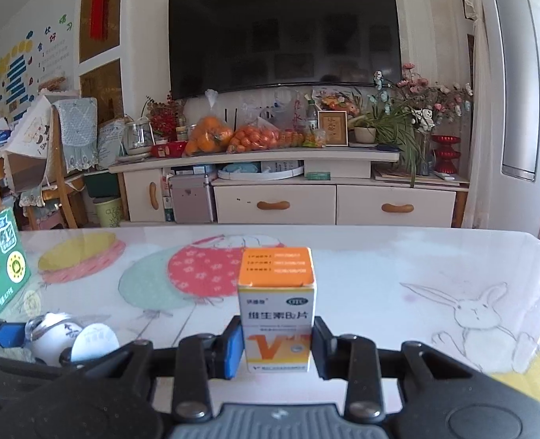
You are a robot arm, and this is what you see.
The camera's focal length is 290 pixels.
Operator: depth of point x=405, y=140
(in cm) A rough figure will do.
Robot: 113 cm
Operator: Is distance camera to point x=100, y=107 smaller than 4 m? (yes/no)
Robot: Yes
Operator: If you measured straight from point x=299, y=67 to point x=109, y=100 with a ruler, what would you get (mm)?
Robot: 1181 mm
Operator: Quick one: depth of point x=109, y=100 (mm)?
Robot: 1543 mm
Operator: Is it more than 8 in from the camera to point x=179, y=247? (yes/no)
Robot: Yes
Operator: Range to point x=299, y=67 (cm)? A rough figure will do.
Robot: 126 cm
